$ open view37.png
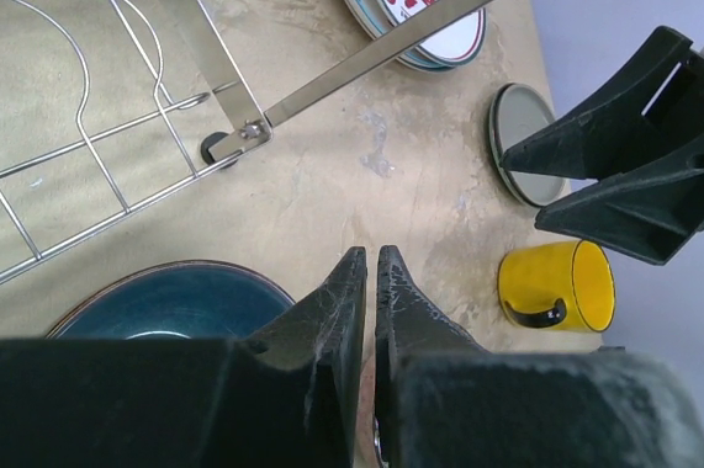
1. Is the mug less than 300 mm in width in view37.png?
yes
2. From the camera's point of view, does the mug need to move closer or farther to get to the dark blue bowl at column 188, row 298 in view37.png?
closer
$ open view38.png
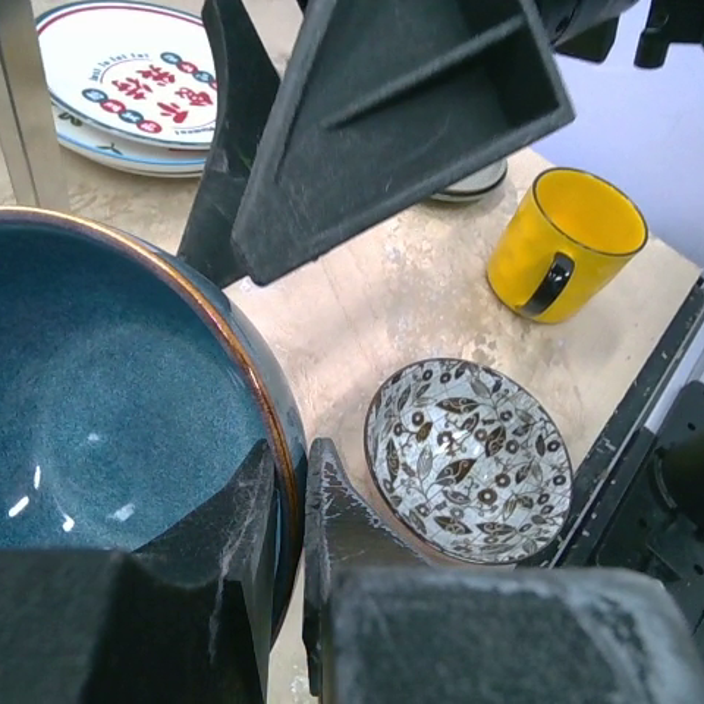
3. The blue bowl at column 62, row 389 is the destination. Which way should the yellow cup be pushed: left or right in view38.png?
left
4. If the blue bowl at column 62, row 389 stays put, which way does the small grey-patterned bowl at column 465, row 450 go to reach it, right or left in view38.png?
left
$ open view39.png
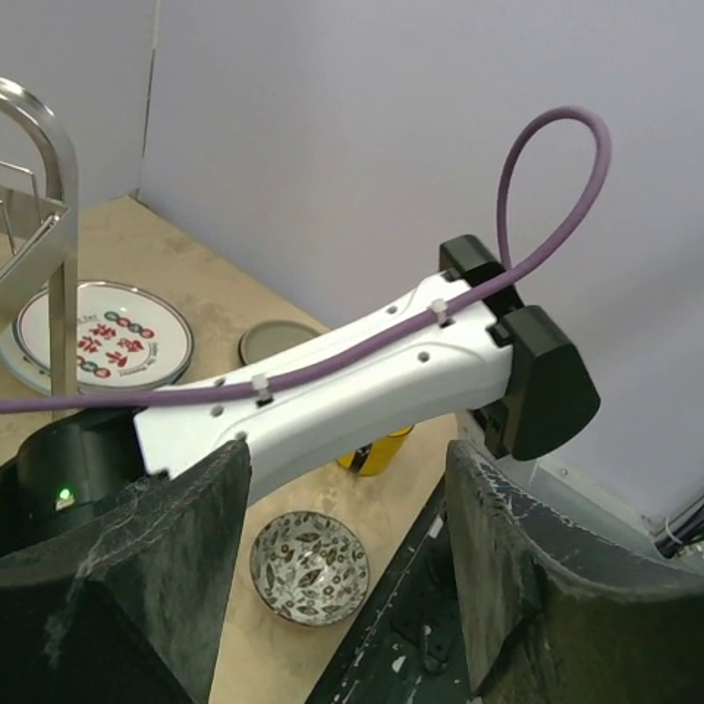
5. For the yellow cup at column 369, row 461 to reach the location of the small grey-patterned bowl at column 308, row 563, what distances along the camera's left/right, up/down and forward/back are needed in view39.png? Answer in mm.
left: 63, down: 90 and back: 96
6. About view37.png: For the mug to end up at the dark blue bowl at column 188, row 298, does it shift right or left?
left
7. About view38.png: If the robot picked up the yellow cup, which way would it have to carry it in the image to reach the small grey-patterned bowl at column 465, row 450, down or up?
down
